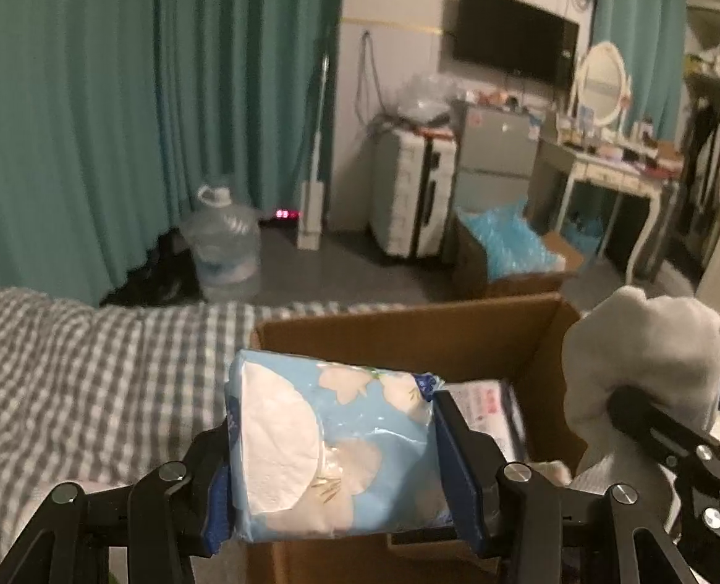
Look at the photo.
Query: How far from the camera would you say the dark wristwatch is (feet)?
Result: Not in the image
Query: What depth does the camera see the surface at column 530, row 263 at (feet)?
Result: 4.4ft
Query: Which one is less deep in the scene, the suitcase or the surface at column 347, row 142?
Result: The suitcase
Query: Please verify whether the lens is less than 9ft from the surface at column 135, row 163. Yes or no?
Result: Yes
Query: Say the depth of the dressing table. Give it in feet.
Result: 5.2ft
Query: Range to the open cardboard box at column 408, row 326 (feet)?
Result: 0.8ft
